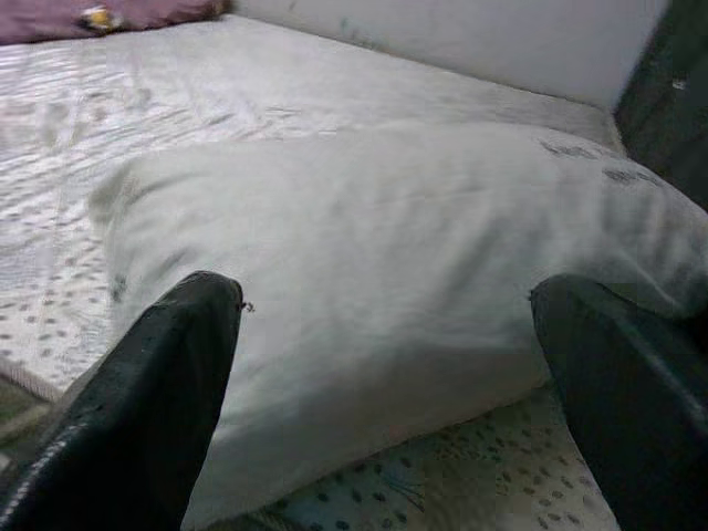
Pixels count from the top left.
* **the spot at x=637, y=388 camera range:** 7 centimetres.
* **camera range to the spot at x=350, y=221:** 29 centimetres.
* **distance camera to the spot at x=535, y=446:** 36 centimetres.
